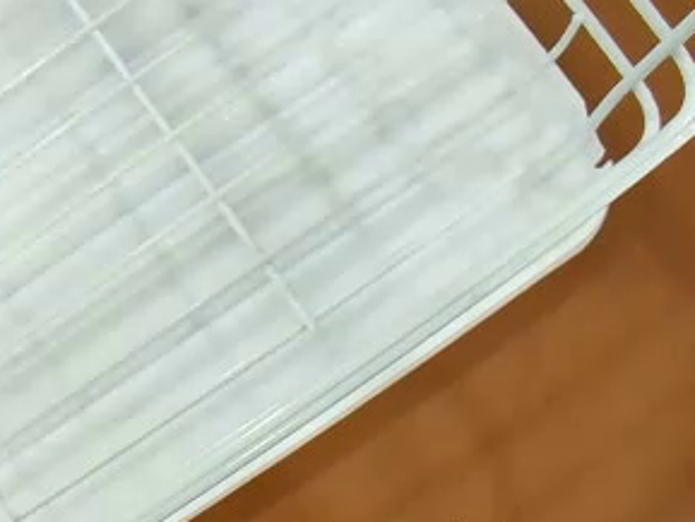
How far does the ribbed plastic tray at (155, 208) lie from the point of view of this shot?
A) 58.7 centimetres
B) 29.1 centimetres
B
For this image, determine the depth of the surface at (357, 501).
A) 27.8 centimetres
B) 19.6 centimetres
A
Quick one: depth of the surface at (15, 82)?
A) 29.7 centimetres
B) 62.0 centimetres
A
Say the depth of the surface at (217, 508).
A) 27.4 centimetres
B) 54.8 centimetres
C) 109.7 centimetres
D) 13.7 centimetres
A
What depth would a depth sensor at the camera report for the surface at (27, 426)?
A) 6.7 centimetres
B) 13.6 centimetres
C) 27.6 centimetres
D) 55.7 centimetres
C
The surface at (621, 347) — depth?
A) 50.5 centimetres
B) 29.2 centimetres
B
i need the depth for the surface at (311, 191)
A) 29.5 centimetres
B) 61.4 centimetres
A
